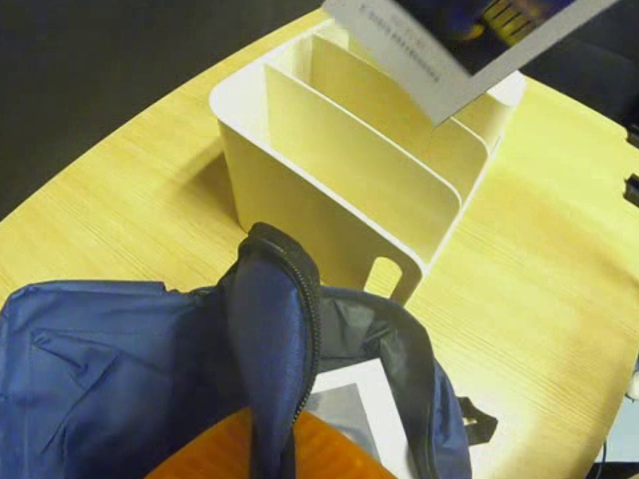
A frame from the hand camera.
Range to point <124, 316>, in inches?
12.9 inches.
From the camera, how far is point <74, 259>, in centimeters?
45.5 centimeters.
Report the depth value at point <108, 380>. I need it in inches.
11.6 inches.
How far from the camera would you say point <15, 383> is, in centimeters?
26.6 centimeters.
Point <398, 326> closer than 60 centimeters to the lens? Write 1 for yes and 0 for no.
1
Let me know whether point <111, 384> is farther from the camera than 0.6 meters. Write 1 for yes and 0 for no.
0
